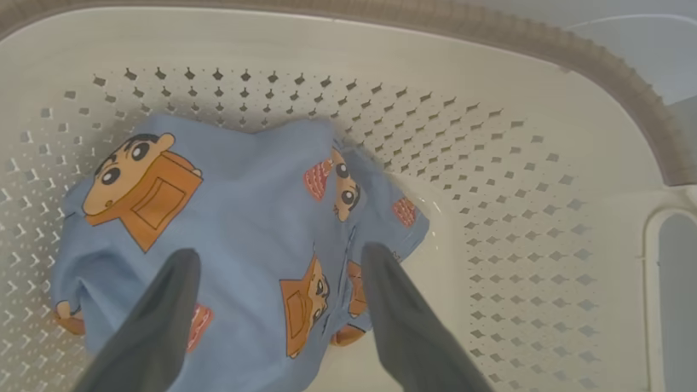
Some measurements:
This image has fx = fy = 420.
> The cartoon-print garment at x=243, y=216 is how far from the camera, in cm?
around 20.5 cm
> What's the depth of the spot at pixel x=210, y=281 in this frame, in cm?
around 19.4 cm
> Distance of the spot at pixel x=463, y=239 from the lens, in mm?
around 313 mm
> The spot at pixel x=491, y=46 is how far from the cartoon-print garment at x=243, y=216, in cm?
around 13.9 cm
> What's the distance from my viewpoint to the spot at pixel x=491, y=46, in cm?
around 19.5 cm
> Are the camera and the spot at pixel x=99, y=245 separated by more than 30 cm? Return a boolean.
false
